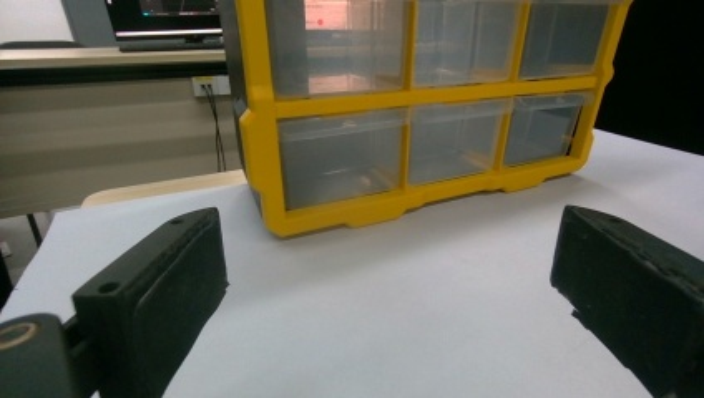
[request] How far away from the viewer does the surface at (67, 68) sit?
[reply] 35.6 inches
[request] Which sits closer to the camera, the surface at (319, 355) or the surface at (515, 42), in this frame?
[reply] the surface at (319, 355)
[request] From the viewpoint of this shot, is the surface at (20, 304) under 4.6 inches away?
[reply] nope
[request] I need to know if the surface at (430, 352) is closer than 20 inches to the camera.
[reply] yep
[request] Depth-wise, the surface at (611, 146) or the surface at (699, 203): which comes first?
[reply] the surface at (699, 203)
